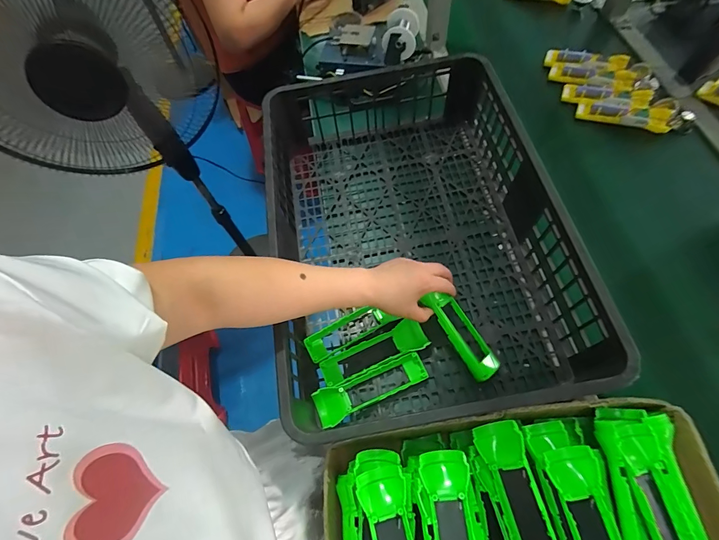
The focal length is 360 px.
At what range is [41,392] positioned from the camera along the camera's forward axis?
0.586ft

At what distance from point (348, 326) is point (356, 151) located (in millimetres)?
380

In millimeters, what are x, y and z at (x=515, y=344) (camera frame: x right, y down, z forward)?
(238, 113, 545)

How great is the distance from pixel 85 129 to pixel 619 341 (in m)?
0.891

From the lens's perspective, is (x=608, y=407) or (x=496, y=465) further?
(x=608, y=407)

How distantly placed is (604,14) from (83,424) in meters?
1.296

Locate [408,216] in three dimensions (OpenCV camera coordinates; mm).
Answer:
(91, -99, 668)

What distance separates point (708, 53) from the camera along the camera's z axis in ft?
2.467

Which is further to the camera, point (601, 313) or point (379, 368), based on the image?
point (379, 368)

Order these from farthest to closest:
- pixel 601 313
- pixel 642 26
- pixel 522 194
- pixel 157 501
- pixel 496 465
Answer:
1. pixel 642 26
2. pixel 522 194
3. pixel 601 313
4. pixel 496 465
5. pixel 157 501

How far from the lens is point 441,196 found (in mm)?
677

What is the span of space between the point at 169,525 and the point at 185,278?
20.4 centimetres

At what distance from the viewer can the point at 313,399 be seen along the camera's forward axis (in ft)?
1.675

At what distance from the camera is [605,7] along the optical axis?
3.011ft

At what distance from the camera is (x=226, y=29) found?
1016 mm

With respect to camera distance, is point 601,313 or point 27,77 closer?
point 601,313

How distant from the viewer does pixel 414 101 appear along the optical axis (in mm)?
726

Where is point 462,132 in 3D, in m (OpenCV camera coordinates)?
(0.215, -0.287, 0.746)

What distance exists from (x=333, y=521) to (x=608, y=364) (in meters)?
0.372

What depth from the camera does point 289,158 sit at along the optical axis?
29.48 inches

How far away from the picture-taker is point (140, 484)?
0.646 feet

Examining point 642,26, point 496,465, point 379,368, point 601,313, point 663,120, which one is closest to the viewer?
point 496,465

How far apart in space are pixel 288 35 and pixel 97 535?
125.1 centimetres
